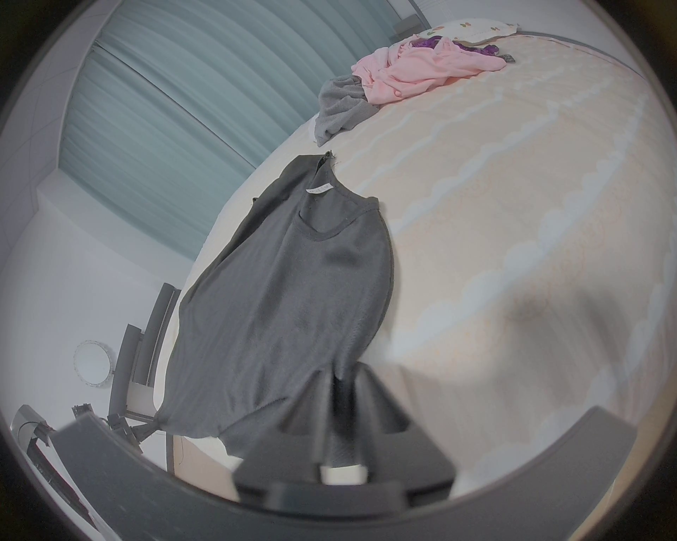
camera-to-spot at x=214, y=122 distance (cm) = 101.0
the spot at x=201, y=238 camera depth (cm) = 187.7
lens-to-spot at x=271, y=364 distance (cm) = 15.0
